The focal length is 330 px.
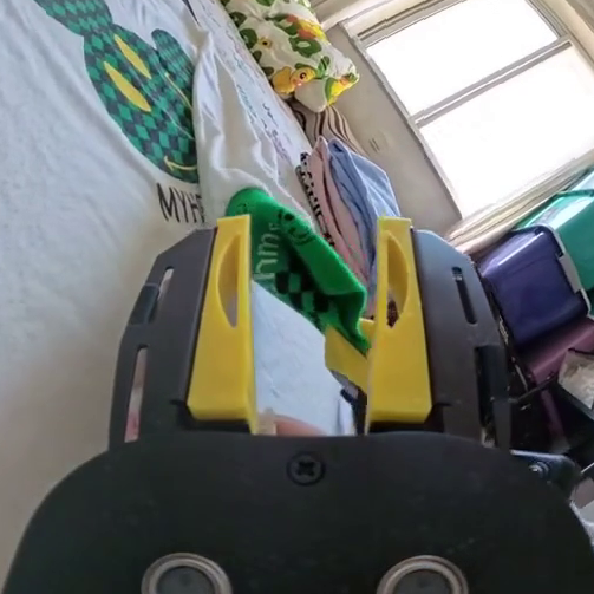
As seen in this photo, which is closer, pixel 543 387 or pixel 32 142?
pixel 32 142

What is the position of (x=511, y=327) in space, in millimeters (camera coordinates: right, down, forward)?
(1025, 201, 1421)

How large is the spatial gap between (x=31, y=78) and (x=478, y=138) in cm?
271.1

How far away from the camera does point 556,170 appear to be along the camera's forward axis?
1599mm

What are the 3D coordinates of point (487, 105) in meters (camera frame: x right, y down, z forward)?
(1.518, -1.421, 2.021)

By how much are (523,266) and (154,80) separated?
5.334ft

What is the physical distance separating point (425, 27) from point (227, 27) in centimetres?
211.6

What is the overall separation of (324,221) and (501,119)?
2200mm

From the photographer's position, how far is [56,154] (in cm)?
15.8

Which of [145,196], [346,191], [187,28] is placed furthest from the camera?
[346,191]

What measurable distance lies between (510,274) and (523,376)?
507mm

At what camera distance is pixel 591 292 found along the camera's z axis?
131.8 cm

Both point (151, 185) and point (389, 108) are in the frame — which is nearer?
point (151, 185)

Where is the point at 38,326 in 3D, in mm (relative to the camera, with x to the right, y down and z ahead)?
(-114, 20, 124)

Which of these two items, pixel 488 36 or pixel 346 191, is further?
pixel 488 36

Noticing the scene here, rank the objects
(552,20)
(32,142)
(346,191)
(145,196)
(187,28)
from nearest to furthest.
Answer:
(32,142) → (145,196) → (187,28) → (346,191) → (552,20)

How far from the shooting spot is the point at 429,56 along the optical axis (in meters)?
2.077

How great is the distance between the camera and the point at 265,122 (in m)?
0.827

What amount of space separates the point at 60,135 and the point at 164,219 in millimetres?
101

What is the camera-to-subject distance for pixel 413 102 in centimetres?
219.6

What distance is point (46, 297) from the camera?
132 mm

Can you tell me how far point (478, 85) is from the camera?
1992mm

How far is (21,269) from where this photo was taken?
123 millimetres
